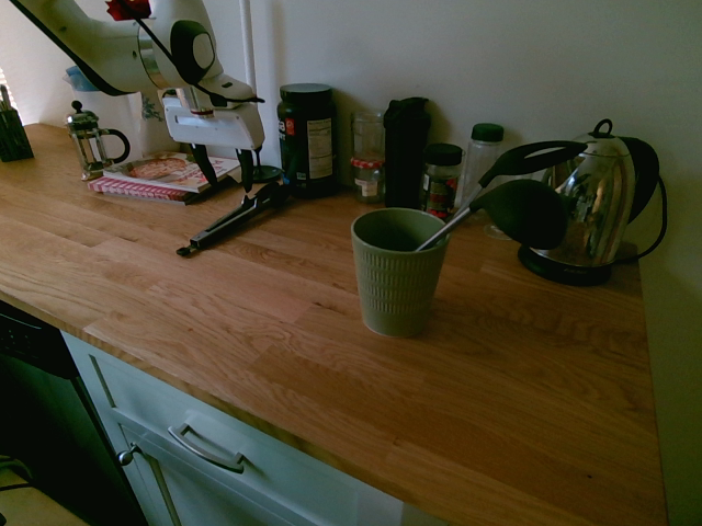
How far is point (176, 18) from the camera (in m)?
0.601
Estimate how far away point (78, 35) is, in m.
0.550
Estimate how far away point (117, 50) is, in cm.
59.1
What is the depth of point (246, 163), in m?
0.810
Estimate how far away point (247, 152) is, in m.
0.801
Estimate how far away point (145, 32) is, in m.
0.585
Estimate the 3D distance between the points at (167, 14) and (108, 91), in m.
0.143
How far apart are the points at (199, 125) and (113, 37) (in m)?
0.205
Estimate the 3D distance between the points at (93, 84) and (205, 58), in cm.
16.3
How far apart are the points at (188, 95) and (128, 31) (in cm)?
13.5
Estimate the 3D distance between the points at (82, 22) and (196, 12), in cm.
16.1
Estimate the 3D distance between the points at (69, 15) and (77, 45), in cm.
3.7
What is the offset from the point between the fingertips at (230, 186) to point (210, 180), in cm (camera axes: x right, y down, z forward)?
-4.2, -1.3, -0.2
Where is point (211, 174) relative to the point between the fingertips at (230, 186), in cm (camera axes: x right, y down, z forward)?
-3.9, -2.4, -0.2
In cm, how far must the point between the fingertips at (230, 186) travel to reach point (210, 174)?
4.7
